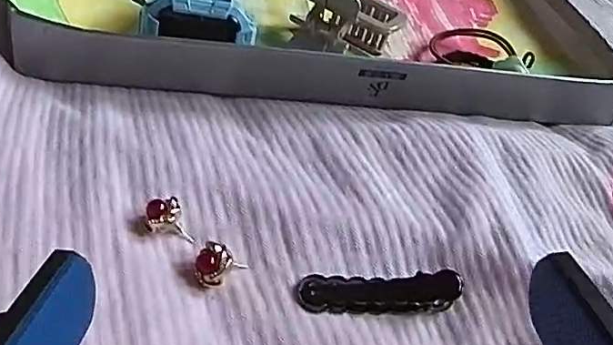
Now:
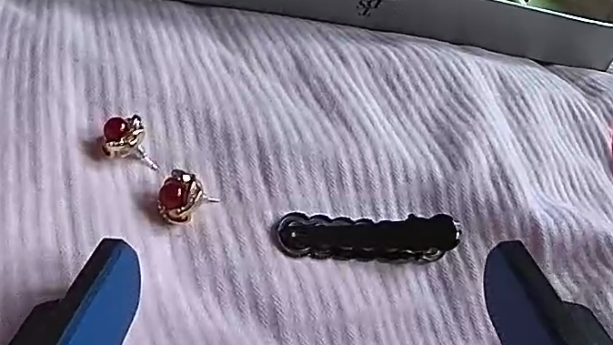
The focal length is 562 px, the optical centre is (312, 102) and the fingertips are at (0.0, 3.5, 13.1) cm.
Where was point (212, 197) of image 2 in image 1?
[242, 264]
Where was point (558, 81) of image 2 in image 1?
[561, 140]
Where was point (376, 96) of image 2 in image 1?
[385, 169]
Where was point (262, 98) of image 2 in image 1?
[283, 177]
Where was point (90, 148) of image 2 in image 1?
[134, 226]
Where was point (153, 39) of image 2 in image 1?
[186, 130]
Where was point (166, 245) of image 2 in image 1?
[203, 304]
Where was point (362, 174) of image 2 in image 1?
[373, 238]
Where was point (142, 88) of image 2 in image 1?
[177, 173]
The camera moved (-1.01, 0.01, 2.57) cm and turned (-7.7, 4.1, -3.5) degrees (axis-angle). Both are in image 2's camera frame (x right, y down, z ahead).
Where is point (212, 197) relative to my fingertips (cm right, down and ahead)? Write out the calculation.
Match in image 1: (242, 264)
Lens distortion: too large to triangulate
Depth ≈ 15.5 cm
Right of the camera = (x - centre x) · depth / focal length = (212 - 312) · 15.5 / 562 = -2.8 cm
Down from the camera = (y - centre y) · depth / focal length = (197 - 102) · 15.5 / 562 = 2.6 cm
Offset = (right, down, depth) - fingertips = (-2.8, 2.6, 15.5) - (0.0, 3.5, 13.1) = (-2.8, -0.9, 2.4) cm
Would closing now pinch that exact spot? no
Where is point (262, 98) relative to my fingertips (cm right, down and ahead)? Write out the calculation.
Match in image 1: (283, 177)
Lens distortion: small
With the camera's turn undone = (283, 177) rotated by (7.7, -4.1, 3.5) degrees = (241, 98)
Parallax in x = 241 - 262 = -21 px
Pixels from centre = 241 - 312 = -71 px
Depth = (focal length · move right - pixels from centre · move ahead) / parallax = (562 · (-1.01) - (-71) · 2.57) / (-21) = (-567.62 - (-182.47)) / (-21) = -385.15 / (-21) = 18.3 cm
Right of the camera = (x - centre x) · depth / focal length = (262 - 312) · 18.3 / 562 = -1.6 cm
Down from the camera = (y - centre y) · depth / focal length = (98 - 102) · 18.3 / 562 = -0.1 cm
Offset = (right, down, depth) - fingertips = (-1.6, -0.1, 18.3) - (0.0, 3.5, 13.1) = (-1.6, -3.6, 5.2) cm
Would closing now pinch that exact spot? no
